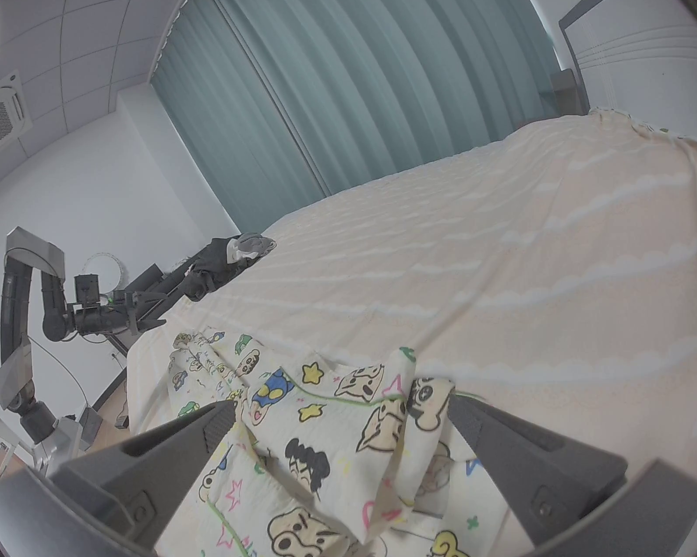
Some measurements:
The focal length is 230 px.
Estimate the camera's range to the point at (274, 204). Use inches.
around 84.6 in

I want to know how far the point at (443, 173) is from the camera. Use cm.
around 73.1 cm

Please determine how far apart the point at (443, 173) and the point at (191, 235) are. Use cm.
around 271.9 cm

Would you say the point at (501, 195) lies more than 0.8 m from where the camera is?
no

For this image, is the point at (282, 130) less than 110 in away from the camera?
yes

